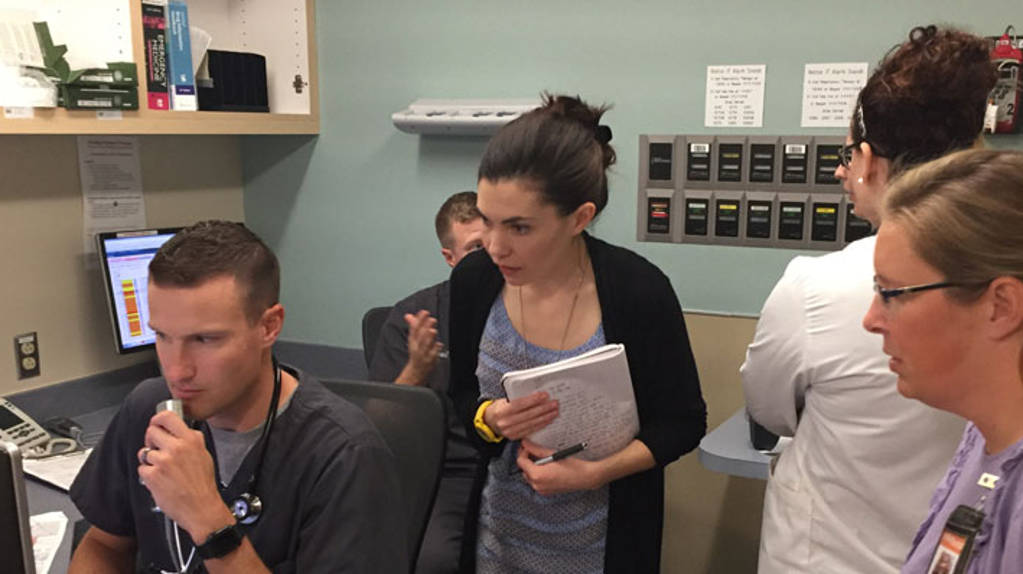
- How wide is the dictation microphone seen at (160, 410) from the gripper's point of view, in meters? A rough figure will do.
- 0.04 meters
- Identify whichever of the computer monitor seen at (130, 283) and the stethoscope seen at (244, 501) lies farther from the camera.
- the computer monitor
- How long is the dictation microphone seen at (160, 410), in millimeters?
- 145 millimeters
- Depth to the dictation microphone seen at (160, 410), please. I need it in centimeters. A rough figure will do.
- 214 centimeters
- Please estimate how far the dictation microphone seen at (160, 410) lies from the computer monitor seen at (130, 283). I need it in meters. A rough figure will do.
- 1.68 meters
